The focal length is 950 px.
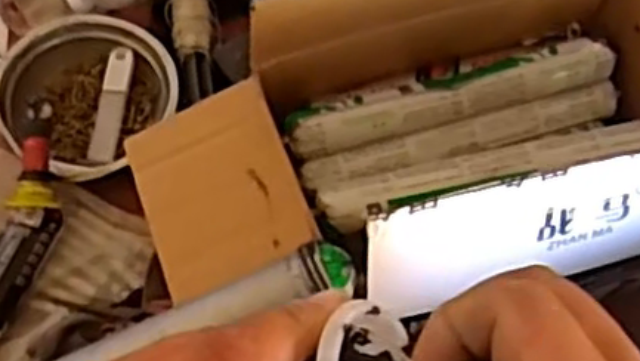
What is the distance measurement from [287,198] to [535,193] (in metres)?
0.211

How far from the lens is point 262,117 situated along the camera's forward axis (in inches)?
32.32

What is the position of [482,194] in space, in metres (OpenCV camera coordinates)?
(0.115, 0.010, 0.666)

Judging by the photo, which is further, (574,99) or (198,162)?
(574,99)

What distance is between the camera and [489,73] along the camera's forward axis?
89.3 cm

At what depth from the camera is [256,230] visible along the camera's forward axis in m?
0.783

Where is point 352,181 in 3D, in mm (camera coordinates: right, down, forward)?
(29, 0, 853)

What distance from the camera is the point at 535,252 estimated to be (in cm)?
72.0

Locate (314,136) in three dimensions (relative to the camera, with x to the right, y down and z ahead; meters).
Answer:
(-0.005, -0.040, 0.858)

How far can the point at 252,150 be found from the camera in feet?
2.650

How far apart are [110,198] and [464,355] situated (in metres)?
0.723

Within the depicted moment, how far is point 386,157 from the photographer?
88.1 centimetres

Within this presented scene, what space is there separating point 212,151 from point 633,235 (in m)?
0.356

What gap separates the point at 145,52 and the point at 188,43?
0.046 metres

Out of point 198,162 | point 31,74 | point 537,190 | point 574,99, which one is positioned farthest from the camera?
point 31,74

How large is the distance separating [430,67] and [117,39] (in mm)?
341

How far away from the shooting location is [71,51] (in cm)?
103.5

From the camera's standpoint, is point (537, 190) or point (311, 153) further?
point (311, 153)

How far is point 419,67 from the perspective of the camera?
36.66 inches

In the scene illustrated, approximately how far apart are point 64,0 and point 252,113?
351mm

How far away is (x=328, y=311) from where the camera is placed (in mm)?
312

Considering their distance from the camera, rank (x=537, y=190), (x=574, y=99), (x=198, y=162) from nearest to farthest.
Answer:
(x=537, y=190) → (x=198, y=162) → (x=574, y=99)

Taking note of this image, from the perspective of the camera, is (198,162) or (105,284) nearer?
(198,162)
